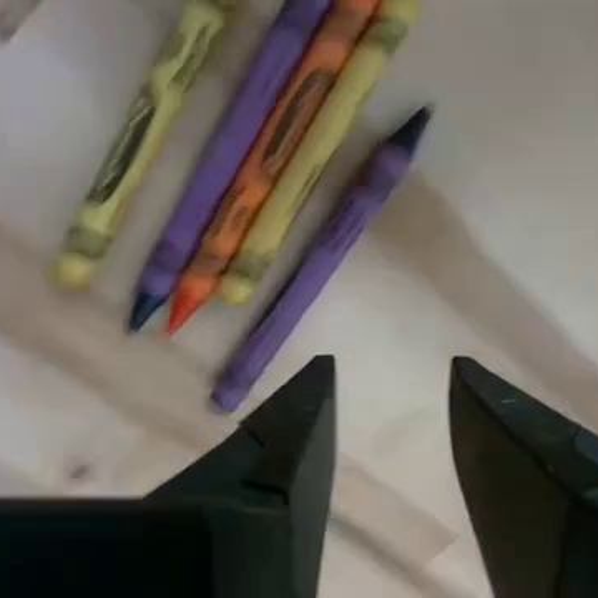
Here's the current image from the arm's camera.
### Viewing this photo upside down, on which side of the orange crayon located at (206, 276) does the purple crayon located at (386, 166) appear: right or left? Format: JSON
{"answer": "left"}

### To make the yellow crayon located at (158, 105) bump the purple crayon located at (386, 166) by a sideways shove, should the shove go rightward or leftward, as the camera sees it? Format: JSON
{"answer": "rightward"}

### If the image gets a direction arrow showing which way the gripper must move to reach the yellow crayon located at (158, 105), does it point left or right? Format: JSON
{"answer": "left"}

